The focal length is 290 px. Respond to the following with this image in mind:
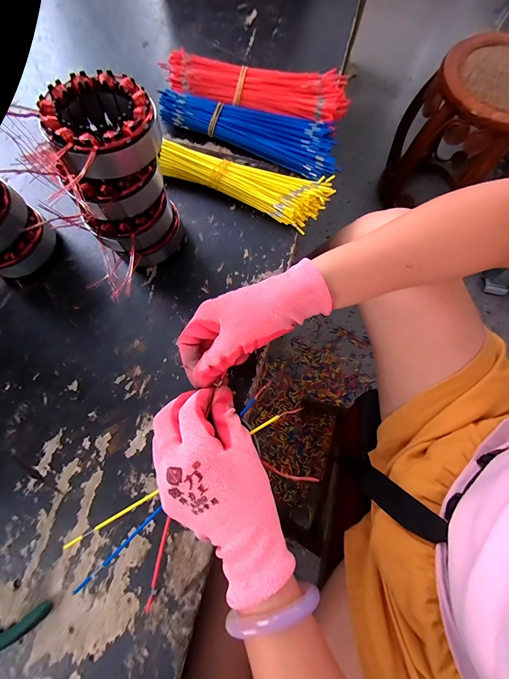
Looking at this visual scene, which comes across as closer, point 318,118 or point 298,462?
point 318,118

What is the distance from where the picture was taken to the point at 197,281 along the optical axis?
349mm

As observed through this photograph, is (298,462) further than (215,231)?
Yes

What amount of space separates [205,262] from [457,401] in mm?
351

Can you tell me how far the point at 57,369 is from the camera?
0.32m

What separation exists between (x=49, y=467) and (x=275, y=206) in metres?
0.38

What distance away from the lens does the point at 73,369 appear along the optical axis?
321 mm

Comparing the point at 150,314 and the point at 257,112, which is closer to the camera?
the point at 150,314

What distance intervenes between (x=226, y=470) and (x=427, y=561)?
0.25 metres

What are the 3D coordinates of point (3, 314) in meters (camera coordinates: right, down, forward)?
(-0.298, -0.029, 0.340)

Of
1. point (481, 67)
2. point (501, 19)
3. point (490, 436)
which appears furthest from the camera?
point (501, 19)

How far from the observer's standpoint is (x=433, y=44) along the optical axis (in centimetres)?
111.7

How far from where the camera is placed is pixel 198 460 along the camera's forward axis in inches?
7.85

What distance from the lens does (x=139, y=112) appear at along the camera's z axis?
22.7 centimetres

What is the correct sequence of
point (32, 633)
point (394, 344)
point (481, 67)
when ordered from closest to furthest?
point (32, 633) < point (394, 344) < point (481, 67)

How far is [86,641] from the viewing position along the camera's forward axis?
0.25 metres

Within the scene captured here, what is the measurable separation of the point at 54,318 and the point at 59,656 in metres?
0.32

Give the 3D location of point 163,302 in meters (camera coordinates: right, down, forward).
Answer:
(-0.109, -0.045, 0.342)

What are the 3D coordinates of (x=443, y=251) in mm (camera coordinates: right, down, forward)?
(166, -77, 251)

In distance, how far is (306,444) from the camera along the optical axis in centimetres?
82.5

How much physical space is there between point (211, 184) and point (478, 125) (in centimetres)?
72.8

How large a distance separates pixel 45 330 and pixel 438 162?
4.317ft

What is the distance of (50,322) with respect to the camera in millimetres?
336
